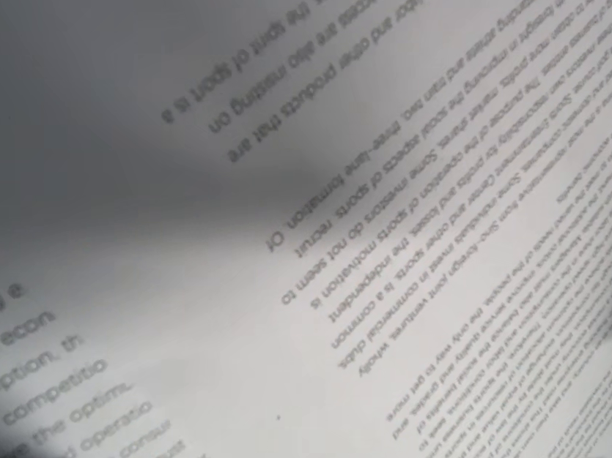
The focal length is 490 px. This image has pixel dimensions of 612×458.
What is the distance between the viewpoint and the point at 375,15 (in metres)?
0.107

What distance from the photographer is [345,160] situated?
0.111 metres

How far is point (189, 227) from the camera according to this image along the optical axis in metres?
0.097

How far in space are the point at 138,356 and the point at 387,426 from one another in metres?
0.075

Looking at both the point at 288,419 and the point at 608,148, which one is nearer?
the point at 288,419

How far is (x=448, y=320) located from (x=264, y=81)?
0.276ft

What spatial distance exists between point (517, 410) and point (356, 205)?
10.6 centimetres

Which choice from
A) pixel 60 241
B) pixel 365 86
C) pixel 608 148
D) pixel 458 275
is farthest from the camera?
pixel 608 148

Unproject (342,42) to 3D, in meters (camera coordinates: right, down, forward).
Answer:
(0.008, -0.037, 0.104)

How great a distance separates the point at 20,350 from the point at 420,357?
98 mm

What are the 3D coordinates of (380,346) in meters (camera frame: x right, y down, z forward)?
(0.020, 0.029, 0.129)

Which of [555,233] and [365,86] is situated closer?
[365,86]

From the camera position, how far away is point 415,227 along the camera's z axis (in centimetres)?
12.6

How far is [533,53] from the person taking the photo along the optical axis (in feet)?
0.439

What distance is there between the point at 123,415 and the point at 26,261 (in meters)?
0.034

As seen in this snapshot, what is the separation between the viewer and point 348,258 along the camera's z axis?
118mm

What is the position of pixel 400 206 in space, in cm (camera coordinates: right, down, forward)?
(2.4, -0.5, 12.2)

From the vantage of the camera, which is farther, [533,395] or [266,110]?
[533,395]

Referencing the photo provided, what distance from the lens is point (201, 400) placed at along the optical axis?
10.7 cm

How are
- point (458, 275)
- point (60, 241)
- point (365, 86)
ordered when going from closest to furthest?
1. point (60, 241)
2. point (365, 86)
3. point (458, 275)

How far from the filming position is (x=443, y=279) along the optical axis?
0.136 m

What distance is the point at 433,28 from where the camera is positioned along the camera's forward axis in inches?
4.53

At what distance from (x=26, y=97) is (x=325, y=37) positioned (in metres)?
0.056
